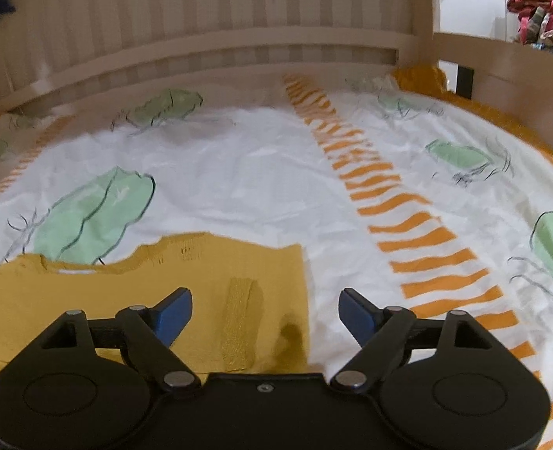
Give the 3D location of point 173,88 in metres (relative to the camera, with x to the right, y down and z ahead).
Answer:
(-0.348, -0.467, 0.878)

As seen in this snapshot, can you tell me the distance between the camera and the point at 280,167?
0.428 meters

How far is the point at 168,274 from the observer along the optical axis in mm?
249

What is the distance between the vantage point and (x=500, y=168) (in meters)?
0.372

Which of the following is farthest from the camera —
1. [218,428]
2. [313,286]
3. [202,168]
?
[202,168]

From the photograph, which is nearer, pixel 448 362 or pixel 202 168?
pixel 448 362

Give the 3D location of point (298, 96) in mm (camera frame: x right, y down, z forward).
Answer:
(63, -352, 746)

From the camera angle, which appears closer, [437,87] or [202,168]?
[202,168]

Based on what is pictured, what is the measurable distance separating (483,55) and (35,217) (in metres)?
1.157

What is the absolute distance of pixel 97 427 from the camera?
3.6cm

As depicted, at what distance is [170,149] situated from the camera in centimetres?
53.1

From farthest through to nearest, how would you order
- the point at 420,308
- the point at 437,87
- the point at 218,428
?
the point at 437,87 → the point at 420,308 → the point at 218,428

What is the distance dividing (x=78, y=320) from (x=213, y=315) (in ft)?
0.475

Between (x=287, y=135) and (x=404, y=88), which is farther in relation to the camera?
(x=404, y=88)

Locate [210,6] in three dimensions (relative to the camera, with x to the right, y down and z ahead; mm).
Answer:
(-228, -775, 806)

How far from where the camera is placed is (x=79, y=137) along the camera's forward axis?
672 mm

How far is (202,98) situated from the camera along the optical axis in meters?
0.795

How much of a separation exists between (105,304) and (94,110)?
92.4 cm

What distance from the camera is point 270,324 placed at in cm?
20.5

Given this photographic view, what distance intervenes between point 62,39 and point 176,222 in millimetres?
1112

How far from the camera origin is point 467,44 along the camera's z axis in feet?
2.052

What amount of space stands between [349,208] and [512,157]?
351 mm

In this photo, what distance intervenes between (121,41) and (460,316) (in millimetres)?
1209
